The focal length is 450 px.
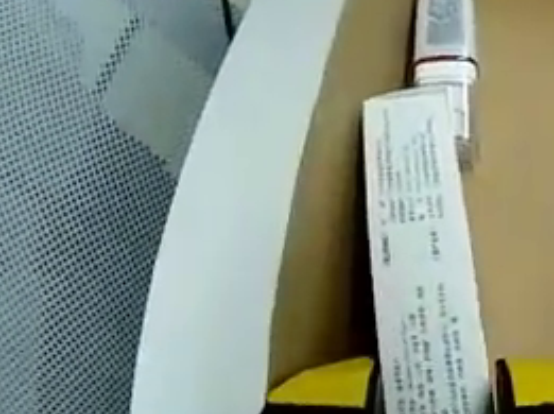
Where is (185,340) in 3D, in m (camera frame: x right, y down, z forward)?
(-0.047, 0.062, 0.206)

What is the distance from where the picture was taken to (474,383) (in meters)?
0.09

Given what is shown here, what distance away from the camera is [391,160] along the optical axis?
0.408 ft

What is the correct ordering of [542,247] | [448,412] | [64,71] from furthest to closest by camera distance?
[64,71] > [542,247] > [448,412]

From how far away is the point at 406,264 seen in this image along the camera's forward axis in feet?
0.36

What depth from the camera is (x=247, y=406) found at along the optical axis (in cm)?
18.2

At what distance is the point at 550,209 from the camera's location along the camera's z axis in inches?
6.14

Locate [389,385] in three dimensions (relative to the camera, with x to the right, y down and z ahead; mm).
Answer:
(25, 44, 102)

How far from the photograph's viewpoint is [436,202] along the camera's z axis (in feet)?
0.38

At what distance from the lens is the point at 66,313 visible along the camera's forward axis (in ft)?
0.77

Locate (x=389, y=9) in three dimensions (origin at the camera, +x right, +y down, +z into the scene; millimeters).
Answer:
(43, -82, 168)

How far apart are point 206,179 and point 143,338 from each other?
8.8 centimetres

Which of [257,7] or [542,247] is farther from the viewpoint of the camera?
[257,7]

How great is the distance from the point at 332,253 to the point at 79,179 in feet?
0.59

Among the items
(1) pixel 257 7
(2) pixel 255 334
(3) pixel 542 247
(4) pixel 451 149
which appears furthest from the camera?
(1) pixel 257 7

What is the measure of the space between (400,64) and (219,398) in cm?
16.8

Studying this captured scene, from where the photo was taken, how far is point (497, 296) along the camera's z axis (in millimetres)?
154

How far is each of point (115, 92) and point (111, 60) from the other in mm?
18

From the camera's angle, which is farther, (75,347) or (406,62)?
(75,347)

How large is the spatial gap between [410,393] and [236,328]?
110mm

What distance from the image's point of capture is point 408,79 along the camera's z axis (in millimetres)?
193
